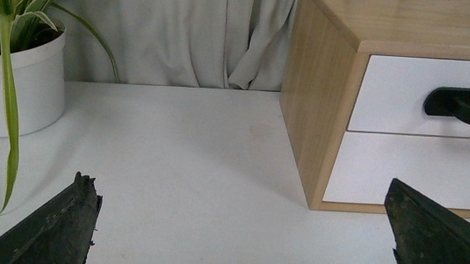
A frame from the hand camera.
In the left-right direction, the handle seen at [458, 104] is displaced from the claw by 21.9cm right.
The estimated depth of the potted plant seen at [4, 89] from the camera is 37.3cm.
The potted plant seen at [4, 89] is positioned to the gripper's left.
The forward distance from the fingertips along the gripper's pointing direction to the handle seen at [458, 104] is 20.3cm.
